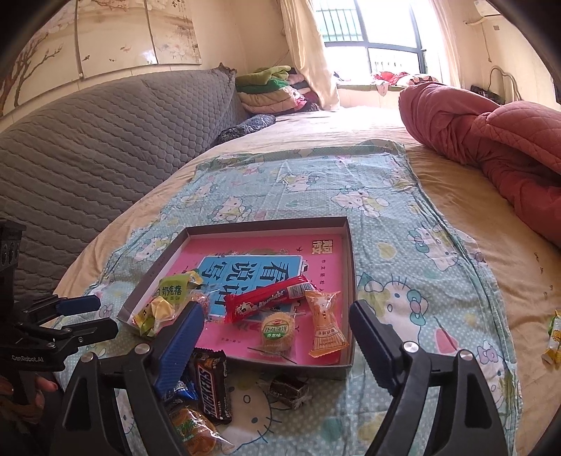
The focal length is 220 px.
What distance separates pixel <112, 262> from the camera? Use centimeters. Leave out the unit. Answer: 38.7
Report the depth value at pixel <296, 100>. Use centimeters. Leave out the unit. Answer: 153.2
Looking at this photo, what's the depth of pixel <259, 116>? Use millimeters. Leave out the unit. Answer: 1291
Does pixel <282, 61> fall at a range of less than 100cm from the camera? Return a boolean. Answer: False
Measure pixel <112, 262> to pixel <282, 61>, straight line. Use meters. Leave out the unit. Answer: 2.727
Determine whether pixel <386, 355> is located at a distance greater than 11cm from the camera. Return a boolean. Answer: False
